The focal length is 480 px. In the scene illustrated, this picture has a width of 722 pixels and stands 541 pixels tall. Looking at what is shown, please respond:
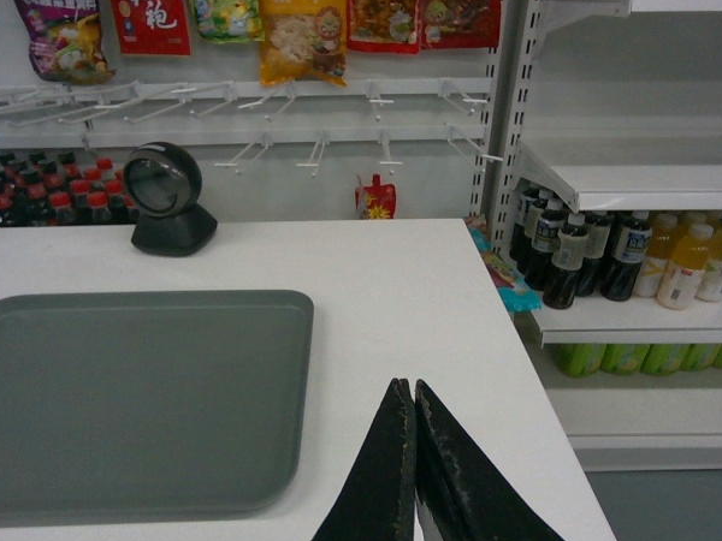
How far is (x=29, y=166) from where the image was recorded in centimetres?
101.4

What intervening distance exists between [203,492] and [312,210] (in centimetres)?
90.3

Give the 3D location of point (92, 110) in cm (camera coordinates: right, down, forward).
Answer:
(-56.7, -33.9, 102.2)

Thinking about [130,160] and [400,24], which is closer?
[130,160]

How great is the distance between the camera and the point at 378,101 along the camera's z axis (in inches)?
40.55

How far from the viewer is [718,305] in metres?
1.033

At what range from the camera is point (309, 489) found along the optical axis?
33.2 centimetres

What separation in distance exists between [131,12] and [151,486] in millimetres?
906

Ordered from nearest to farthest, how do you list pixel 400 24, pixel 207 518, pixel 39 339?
1. pixel 207 518
2. pixel 39 339
3. pixel 400 24

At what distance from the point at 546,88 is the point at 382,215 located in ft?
1.479

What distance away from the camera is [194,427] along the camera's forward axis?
379mm

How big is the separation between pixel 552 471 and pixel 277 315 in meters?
0.294

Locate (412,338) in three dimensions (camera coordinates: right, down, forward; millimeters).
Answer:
(51, 68, 480)

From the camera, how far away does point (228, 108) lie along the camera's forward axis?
41.14 inches

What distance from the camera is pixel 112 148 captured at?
1077 millimetres

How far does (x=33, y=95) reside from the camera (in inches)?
39.37

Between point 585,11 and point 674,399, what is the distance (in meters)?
0.906

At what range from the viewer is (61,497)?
13.00 inches

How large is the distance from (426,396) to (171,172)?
0.565 m

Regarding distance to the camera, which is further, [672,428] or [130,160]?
[672,428]

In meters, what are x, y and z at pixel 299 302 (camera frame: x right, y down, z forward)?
(-0.066, 0.034, 0.514)

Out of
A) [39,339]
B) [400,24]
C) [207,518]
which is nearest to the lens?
[207,518]

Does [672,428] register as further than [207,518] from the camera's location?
Yes
